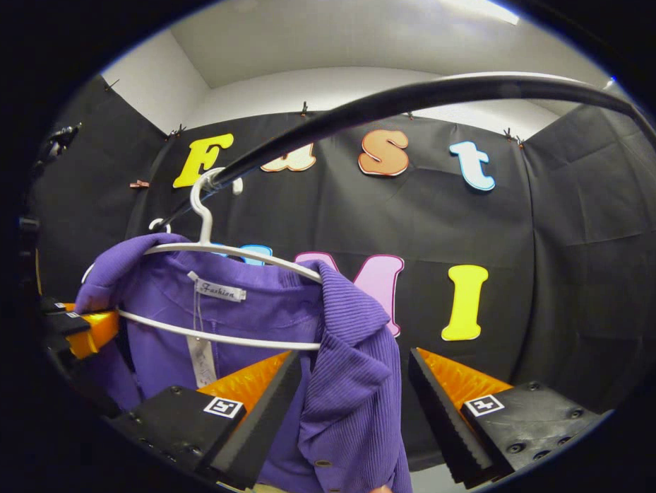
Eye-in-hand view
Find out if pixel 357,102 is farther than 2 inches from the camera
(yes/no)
yes

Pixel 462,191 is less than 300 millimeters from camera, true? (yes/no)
no

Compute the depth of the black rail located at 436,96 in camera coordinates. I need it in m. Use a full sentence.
From the lens, the black rail located at 436,96 is about 0.072 meters away.

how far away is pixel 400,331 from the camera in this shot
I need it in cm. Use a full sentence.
In this image, the depth of pixel 400,331 is roughly 62.3 centimeters.

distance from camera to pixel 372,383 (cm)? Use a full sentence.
The z-distance from the camera to pixel 372,383 is 16.8 centimeters.

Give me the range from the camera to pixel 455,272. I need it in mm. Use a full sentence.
In this image, the depth of pixel 455,272 is roughly 635 millimeters.

